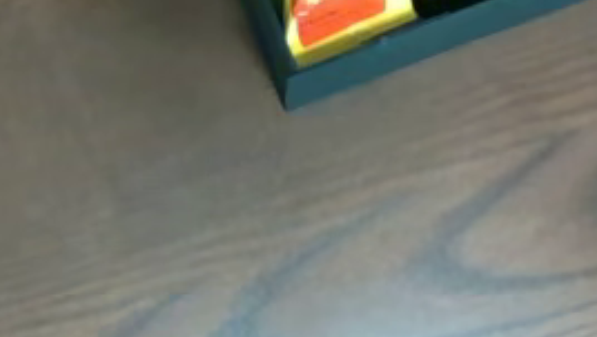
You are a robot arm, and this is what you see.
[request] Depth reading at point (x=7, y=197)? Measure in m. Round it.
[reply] Approx. 0.39 m
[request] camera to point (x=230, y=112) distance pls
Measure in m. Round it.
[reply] Approx. 0.40 m
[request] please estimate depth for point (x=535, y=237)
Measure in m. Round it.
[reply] Approx. 0.40 m
